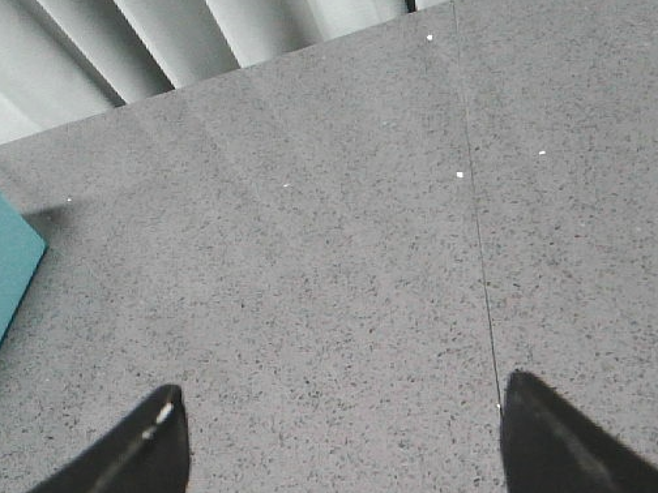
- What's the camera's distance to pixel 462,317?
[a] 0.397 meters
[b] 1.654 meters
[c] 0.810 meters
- a
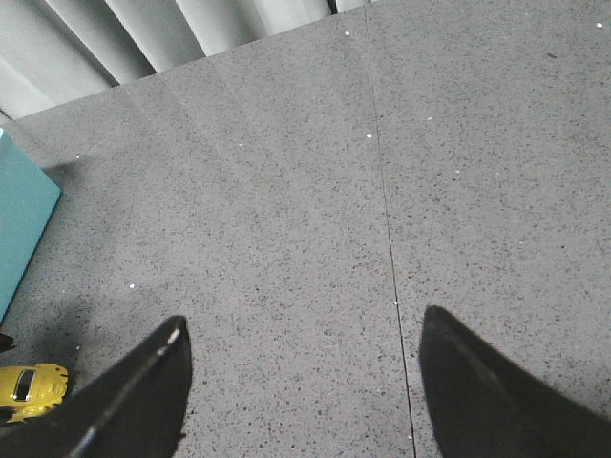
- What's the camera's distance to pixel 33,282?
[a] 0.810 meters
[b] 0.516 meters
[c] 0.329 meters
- b
